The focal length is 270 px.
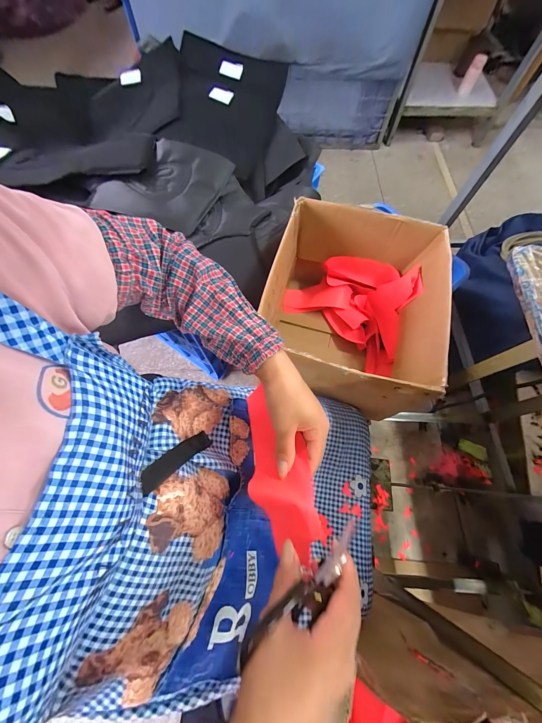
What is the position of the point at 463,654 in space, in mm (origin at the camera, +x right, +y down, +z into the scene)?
(307, 467, 430)

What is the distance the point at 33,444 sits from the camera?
17.7 centimetres

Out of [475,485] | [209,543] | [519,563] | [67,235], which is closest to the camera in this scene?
[67,235]

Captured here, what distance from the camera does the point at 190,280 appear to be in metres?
0.33

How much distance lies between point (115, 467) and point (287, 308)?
66.8 centimetres

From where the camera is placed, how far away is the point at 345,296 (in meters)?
0.77

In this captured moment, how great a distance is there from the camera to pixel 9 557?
0.510 ft

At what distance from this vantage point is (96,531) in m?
0.19

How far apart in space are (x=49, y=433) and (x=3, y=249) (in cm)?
12.7

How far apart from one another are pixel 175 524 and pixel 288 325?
23.69 inches

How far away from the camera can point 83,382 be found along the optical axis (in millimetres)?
202

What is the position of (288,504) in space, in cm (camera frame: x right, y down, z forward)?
(1.8, 14.7, 27.9)

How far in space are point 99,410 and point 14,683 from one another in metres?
0.15

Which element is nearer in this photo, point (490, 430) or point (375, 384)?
point (375, 384)

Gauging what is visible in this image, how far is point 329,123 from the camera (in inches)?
60.66

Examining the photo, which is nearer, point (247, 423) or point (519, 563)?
point (247, 423)

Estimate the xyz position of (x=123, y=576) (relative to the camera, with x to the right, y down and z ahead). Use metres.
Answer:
(-0.138, 0.202, 0.253)

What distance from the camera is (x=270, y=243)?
0.65 m

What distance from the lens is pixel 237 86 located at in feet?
2.84

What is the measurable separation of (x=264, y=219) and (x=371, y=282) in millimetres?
333

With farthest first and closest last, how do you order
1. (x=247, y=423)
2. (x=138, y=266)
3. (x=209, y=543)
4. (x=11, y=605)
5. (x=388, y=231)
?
1. (x=388, y=231)
2. (x=247, y=423)
3. (x=209, y=543)
4. (x=138, y=266)
5. (x=11, y=605)

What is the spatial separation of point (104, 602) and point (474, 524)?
1.02 metres

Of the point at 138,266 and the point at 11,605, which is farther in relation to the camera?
the point at 138,266
